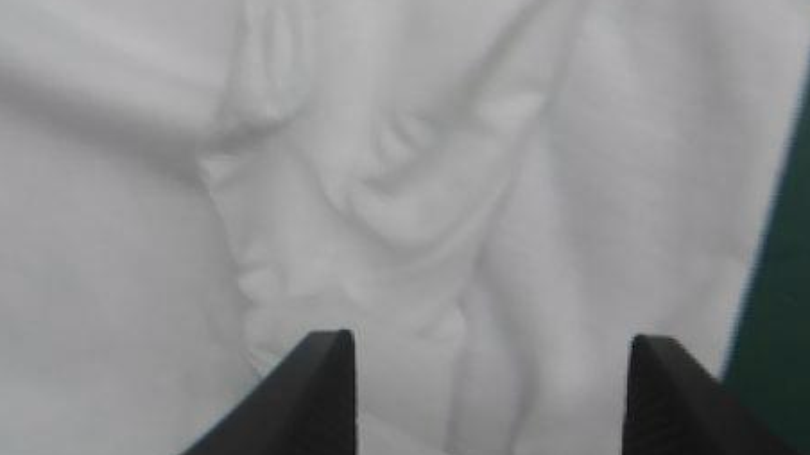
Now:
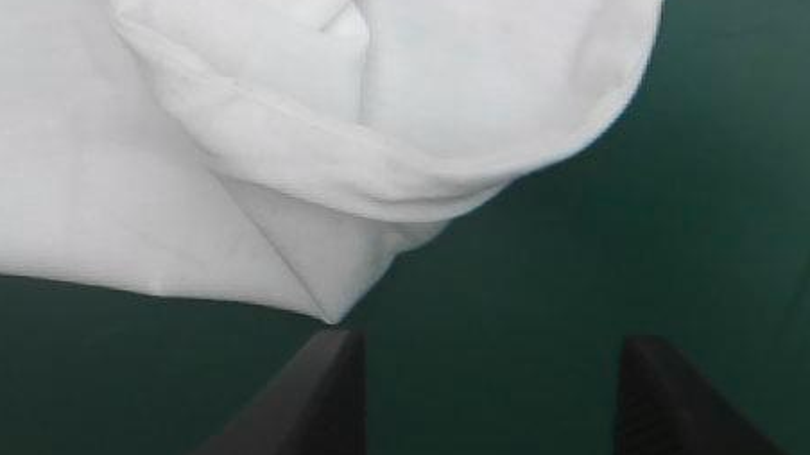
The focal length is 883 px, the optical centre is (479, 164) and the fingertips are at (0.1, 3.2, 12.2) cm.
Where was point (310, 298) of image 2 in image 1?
out of view
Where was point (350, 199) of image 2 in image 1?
out of view
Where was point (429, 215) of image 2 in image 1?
out of view
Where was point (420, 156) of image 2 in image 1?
out of view
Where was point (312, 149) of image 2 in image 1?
out of view
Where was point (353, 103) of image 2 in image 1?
[447, 407]
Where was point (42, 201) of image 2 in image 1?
[153, 450]
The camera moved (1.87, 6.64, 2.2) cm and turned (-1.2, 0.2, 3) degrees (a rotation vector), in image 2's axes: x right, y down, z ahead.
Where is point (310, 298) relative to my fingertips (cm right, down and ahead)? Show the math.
Same point in image 1: out of view, so can't triangulate
Estimated depth ≈ 19.9 cm
Right of the camera = (x - centre x) · depth / focal length = (310 - 479) · 19.9 / 883 = -3.8 cm
Down from the camera = (y - centre y) · depth / focal length = (298 - 164) · 19.9 / 883 = 3.0 cm
From the fingertips = (right, down, depth) - fingertips = (-3.8, 3.0, 19.9) - (0.1, 3.2, 12.2) = (-3.9, -0.2, 7.7) cm
Would closing now pinch that exact spot? no
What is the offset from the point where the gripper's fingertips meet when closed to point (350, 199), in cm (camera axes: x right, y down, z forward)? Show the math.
Same point in image 1: out of view, so can't triangulate
Estimated depth ≈ 16.6 cm
Right of the camera = (x - centre x) · depth / focal length = (350 - 479) · 16.6 / 883 = -2.4 cm
Down from the camera = (y - centre y) · depth / focal length = (199 - 164) · 16.6 / 883 = 0.7 cm
From the fingertips = (right, down, depth) - fingertips = (-2.4, 0.7, 16.6) - (0.1, 3.2, 12.2) = (-2.5, -2.5, 4.4) cm
Would closing now pinch that exact spot? no
